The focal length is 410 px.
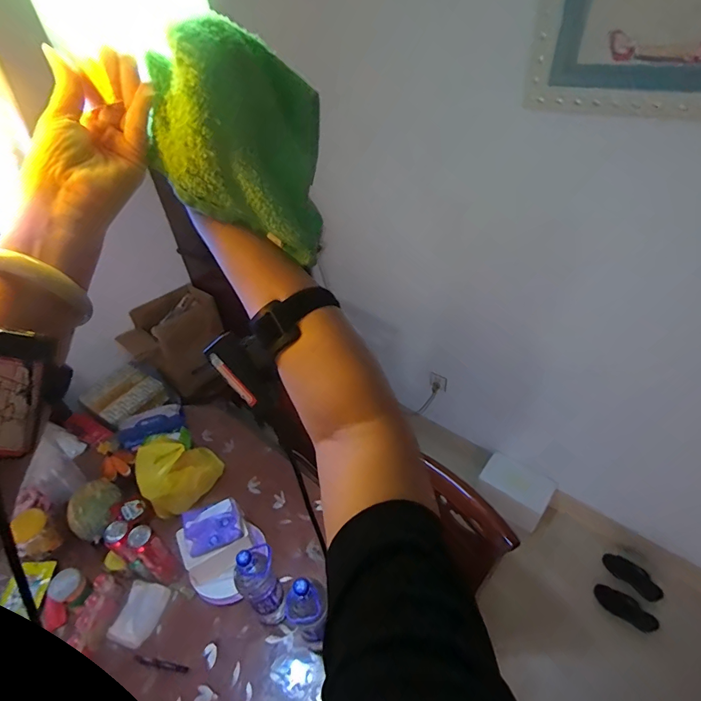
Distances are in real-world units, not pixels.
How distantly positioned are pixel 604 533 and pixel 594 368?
0.723m

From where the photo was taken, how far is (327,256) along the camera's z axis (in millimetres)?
1960

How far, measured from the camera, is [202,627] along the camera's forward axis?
39.09 inches

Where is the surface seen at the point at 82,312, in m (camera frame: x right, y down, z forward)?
(-0.184, -0.026, 0.280)

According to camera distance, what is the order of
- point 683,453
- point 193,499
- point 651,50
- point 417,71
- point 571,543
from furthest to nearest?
point 571,543
point 683,453
point 417,71
point 193,499
point 651,50

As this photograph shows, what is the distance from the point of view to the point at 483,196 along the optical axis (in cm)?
164.7

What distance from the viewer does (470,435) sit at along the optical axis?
1.924 metres

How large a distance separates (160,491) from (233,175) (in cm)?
104.6

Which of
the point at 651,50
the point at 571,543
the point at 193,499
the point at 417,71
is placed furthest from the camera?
the point at 571,543

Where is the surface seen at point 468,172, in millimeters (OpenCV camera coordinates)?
(463, -703, 1607)

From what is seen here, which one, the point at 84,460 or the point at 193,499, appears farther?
the point at 84,460

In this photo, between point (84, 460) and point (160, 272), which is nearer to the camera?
point (84, 460)

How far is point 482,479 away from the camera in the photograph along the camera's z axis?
1914 mm

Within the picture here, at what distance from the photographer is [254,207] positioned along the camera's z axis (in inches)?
11.95

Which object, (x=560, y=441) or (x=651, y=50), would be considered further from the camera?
(x=560, y=441)

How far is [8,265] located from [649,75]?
1198mm

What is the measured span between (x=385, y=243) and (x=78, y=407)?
4.854 feet

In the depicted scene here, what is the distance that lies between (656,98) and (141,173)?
1.104m

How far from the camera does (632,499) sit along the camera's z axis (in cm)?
169.3

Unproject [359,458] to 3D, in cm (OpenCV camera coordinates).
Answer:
(0.6, 6.7, 25.5)

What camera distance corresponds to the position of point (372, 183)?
1743mm

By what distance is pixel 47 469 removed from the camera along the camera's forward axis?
123.0 cm

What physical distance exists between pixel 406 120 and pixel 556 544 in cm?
184.8
